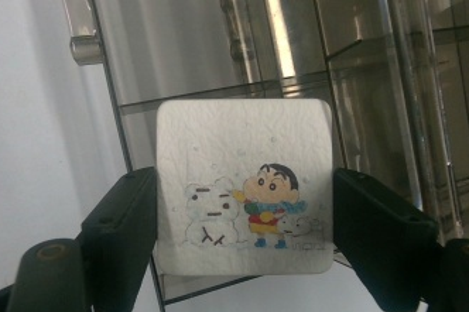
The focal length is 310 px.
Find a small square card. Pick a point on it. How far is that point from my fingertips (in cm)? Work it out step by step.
Where the fingertips would meet: at (235, 192), depth ≈ 11.2 cm
Small square card: at (243, 151), depth ≈ 8.4 cm
Ahead = object depth − fingertip depth = 8.4 − 11.2 = -2.8 cm
Right of the fingertips ≈ 0.0 cm
Down from the fingertips ≈ -1.3 cm
Straight-line distance = √(ahead² + right² + down²) = √((-2.8)² + 0.0² + (-1.3)²) = 3.1 cm
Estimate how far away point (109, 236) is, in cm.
6.2
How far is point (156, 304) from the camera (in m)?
0.161
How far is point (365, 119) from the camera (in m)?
0.103
